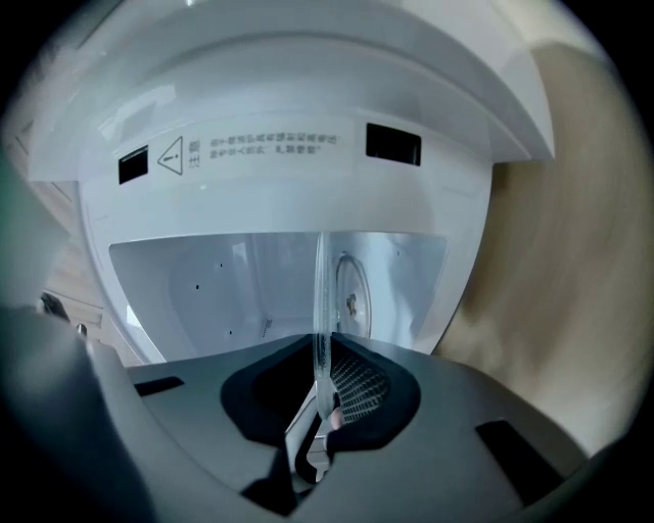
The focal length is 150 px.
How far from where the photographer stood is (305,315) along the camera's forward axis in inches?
13.09

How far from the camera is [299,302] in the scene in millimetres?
320
